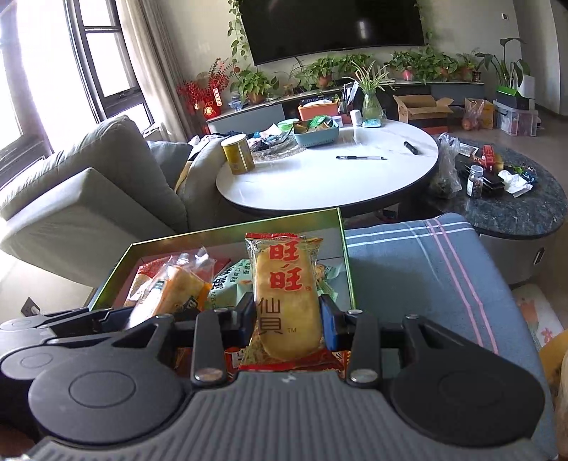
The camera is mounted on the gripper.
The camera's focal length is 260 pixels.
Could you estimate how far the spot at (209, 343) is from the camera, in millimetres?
71 mm
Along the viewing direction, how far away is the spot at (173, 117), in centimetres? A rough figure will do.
194 cm
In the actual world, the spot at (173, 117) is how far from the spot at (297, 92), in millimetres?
1094 mm
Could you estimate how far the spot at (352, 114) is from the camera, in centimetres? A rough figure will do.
97 cm
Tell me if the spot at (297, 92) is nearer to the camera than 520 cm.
yes
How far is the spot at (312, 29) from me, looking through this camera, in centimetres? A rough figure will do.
173 cm
